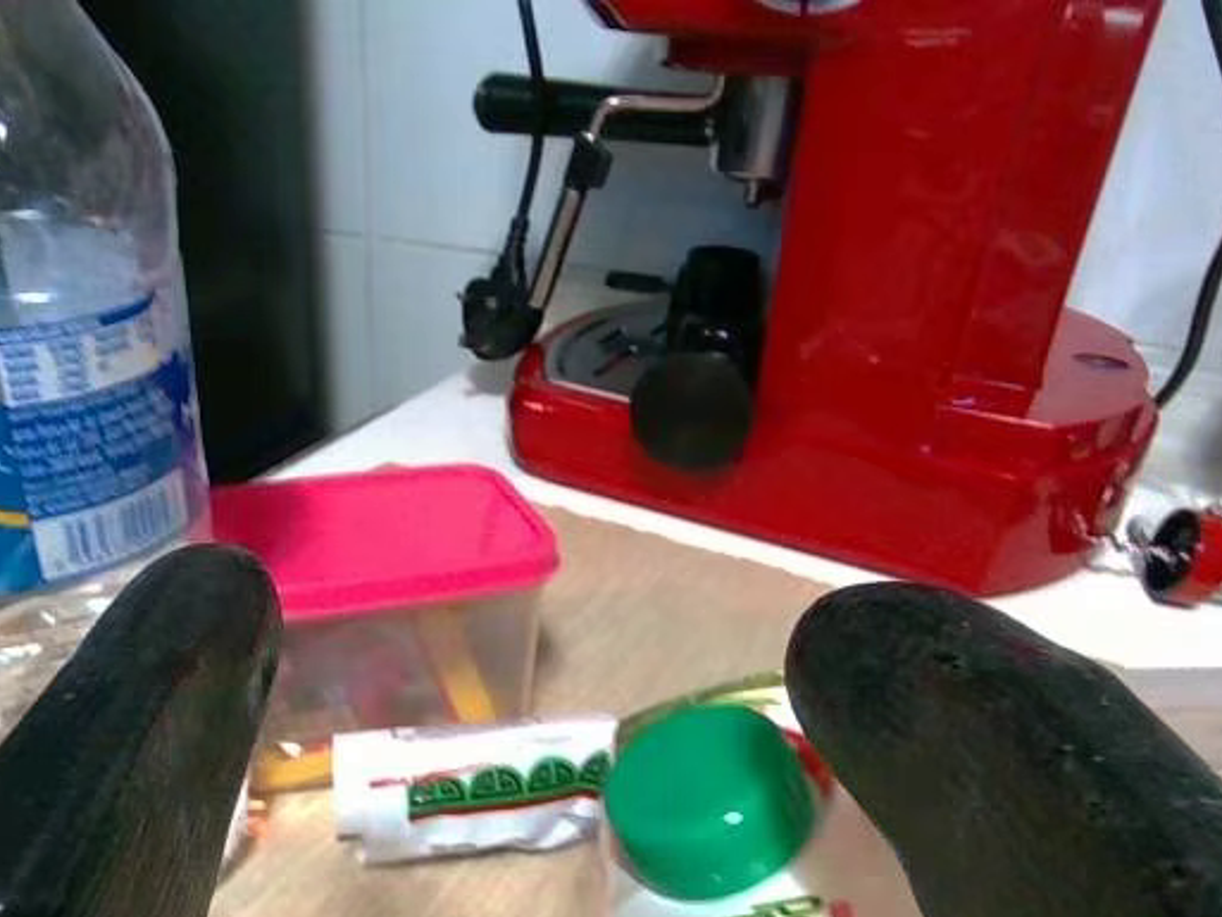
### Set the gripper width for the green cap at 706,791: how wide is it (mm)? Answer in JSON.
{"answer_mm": 28}

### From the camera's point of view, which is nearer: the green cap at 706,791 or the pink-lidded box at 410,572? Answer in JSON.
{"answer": "green cap"}

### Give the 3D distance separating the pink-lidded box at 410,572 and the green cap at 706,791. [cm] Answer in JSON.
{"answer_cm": 11.5}

